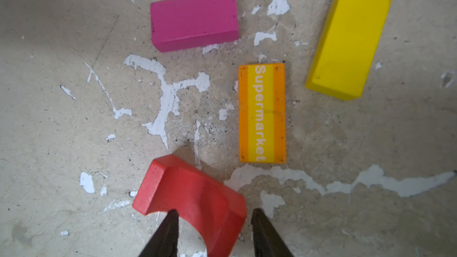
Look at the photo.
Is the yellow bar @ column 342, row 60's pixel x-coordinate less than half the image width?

no

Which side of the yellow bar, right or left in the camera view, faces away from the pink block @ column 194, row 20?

right

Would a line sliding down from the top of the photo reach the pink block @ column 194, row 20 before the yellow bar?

yes

